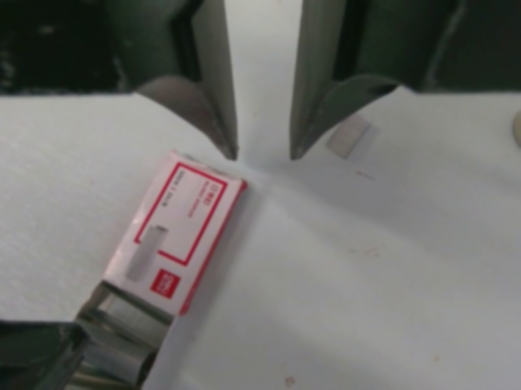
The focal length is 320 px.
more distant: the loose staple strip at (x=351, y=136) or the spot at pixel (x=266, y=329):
the loose staple strip at (x=351, y=136)
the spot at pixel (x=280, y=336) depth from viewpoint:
14.0 cm
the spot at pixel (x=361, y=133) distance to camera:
16.5 cm
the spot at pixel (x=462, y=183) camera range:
16.0 cm
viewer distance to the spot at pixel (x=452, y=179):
16.1 cm
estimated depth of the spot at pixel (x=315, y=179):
15.8 cm
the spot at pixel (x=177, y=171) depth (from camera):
14.7 cm
